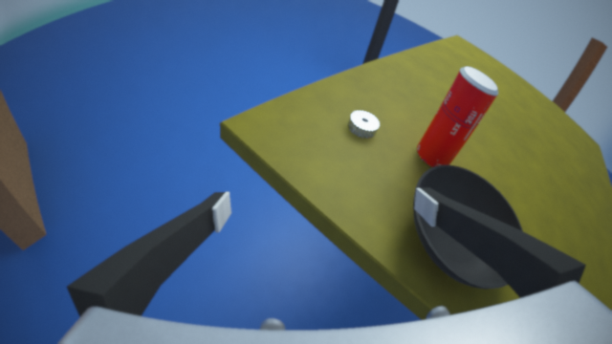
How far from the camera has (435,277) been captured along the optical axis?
254mm

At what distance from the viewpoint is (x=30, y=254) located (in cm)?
86.9

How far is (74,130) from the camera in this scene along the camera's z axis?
1.391 metres

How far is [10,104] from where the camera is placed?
140.5 cm

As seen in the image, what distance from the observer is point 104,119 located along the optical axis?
149.7 centimetres

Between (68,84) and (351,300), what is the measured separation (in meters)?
2.446

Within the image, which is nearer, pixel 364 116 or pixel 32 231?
pixel 364 116

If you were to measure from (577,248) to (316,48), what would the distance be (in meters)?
2.653

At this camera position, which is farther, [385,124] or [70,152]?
[70,152]

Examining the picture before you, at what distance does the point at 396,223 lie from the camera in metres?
0.291

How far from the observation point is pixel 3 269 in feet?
2.510

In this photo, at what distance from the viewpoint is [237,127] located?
0.340m

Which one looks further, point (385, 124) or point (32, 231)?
point (32, 231)

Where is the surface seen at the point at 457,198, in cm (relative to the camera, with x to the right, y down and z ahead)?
(18.2, 3.2, 31.5)

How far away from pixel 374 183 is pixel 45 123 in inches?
84.04

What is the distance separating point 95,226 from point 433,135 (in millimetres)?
1372

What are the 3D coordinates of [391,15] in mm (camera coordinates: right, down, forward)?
(579, -1058, 1707)
